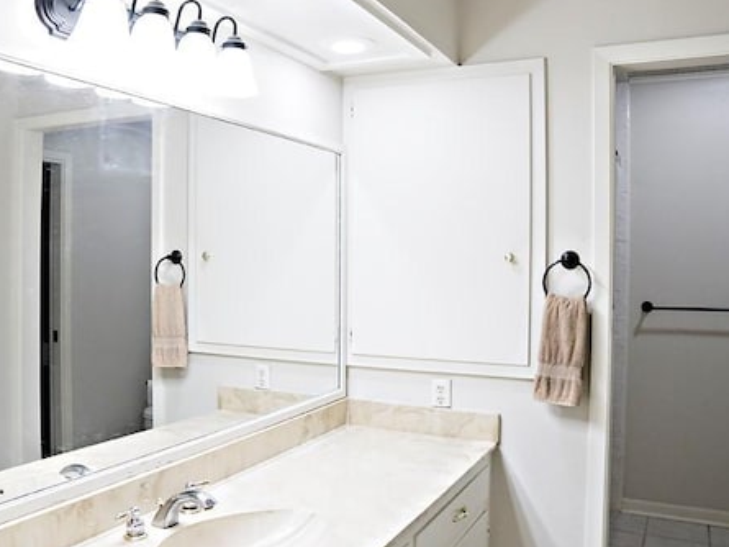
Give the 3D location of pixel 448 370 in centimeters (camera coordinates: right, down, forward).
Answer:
(29, 35, 263)

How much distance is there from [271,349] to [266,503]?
64cm

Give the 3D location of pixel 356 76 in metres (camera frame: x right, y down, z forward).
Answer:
(-0.03, -0.74, 2.70)

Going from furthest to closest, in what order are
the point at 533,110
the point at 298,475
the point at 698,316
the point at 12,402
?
the point at 698,316
the point at 533,110
the point at 298,475
the point at 12,402

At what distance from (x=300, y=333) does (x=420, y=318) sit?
44cm

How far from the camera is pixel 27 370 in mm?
1463

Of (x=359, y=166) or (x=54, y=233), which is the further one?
(x=359, y=166)

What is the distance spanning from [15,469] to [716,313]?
368 centimetres

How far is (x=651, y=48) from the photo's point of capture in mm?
2361

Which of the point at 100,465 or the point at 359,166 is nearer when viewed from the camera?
the point at 100,465

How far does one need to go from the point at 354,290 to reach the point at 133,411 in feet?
3.80

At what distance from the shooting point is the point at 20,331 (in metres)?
1.44

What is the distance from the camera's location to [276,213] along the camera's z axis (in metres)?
2.45

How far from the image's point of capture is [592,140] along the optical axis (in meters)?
2.44

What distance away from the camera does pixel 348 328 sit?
276 cm

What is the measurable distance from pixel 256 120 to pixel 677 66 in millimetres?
1360

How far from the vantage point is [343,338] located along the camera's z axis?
276 cm

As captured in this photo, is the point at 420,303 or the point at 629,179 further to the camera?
the point at 629,179

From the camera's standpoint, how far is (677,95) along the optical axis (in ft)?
13.4

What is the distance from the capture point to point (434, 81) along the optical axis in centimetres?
262

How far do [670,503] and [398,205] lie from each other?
8.58 ft

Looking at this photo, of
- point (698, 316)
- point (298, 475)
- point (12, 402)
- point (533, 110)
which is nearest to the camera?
point (12, 402)

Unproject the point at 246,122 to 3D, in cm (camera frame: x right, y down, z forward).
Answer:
(-36, -46, 216)
